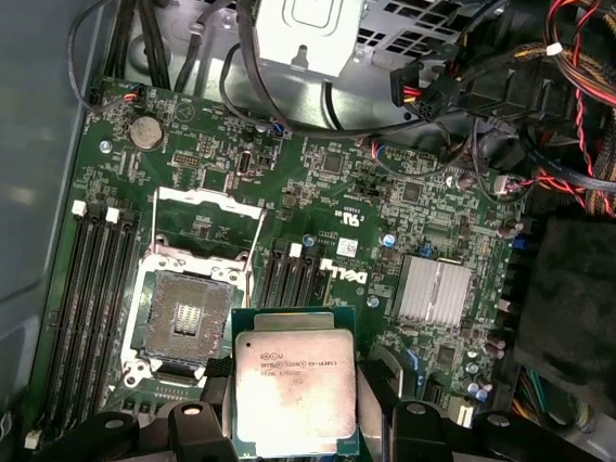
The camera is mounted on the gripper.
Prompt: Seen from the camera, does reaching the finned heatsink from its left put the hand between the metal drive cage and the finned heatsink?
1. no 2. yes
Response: 2. yes

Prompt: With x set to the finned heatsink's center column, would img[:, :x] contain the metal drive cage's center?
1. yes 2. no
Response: 1. yes

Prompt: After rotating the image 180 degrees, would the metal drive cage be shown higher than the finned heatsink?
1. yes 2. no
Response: 2. no

